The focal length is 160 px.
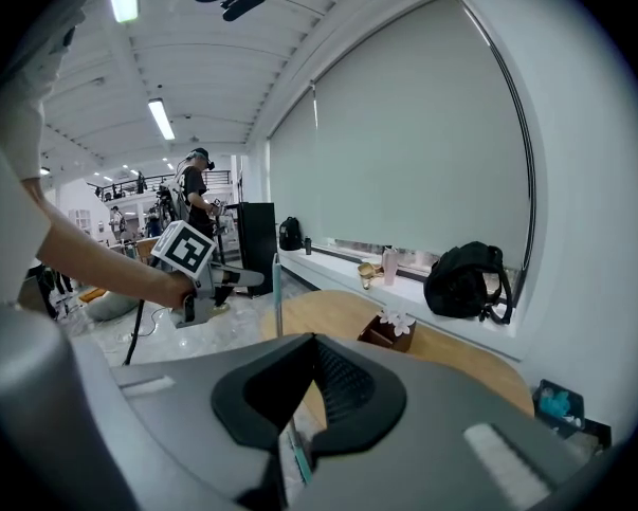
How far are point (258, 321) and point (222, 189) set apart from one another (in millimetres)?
6926

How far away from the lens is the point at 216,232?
126.7cm

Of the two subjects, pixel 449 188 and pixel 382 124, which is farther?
pixel 382 124

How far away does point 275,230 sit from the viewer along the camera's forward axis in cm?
173.9

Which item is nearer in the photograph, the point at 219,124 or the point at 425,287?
the point at 425,287

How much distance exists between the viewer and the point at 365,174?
46.41 inches

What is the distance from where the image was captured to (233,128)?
256.2cm

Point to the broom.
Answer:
[277, 297]

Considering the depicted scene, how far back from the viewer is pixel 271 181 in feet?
9.423

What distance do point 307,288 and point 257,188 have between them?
245.1 centimetres

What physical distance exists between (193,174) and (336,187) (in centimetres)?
126.4

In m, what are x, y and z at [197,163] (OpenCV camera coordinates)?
(-1.042, -0.799, 1.060)

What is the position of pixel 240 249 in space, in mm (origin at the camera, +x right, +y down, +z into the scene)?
(-850, -71, 1624)

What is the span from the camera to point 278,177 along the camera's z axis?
8.361 ft

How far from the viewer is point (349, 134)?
1201mm

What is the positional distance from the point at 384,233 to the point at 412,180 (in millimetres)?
421

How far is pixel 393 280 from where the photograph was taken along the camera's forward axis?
1.034 metres

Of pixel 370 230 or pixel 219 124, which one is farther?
pixel 219 124
